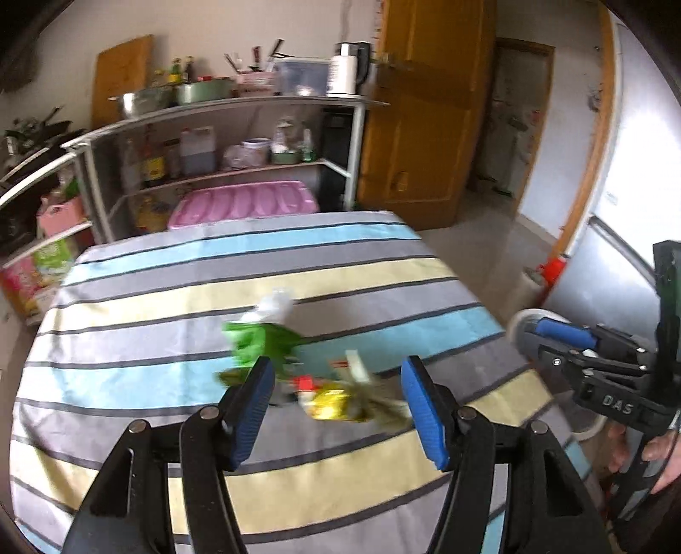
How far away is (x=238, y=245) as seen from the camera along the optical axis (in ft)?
1.102

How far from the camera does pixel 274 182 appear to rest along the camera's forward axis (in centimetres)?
107.3

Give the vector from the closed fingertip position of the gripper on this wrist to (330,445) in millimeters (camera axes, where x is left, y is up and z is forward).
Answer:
(4, -72, 31)

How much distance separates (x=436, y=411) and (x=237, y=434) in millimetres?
64

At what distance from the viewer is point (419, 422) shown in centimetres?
8.6

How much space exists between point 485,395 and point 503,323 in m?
0.992

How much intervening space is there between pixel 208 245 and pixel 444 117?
1.343m

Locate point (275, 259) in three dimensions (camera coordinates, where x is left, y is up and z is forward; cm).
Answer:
(7.7, 4.2, 31.8)

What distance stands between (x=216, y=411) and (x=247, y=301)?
0.646 ft

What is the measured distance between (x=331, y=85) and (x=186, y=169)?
690 mm

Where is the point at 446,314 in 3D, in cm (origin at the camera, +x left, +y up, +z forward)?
(-12.1, -2.4, 27.1)

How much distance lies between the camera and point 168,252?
31.2 cm

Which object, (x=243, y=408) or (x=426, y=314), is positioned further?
(x=426, y=314)

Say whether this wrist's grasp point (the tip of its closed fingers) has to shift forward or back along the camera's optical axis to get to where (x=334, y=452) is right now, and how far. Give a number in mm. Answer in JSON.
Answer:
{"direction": "forward", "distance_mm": 28}

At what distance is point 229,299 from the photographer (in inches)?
10.18

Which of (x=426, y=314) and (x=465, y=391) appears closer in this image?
(x=465, y=391)

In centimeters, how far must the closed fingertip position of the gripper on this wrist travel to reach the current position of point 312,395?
5.1

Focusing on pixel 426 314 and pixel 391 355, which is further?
pixel 426 314

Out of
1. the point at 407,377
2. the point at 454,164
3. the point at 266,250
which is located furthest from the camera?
the point at 454,164

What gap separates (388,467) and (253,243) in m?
0.308

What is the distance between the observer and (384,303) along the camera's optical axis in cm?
27.6

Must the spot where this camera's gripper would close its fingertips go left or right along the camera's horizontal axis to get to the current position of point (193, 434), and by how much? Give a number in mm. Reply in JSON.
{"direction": "left", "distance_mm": 42}

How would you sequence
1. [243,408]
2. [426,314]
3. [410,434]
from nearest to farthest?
[243,408] < [410,434] < [426,314]

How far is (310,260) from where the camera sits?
0.324 meters

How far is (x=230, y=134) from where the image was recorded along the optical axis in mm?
1006

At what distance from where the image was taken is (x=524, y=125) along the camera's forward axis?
7.457 ft

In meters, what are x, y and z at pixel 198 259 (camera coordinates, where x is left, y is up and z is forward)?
(0.179, 0.044, 0.305)
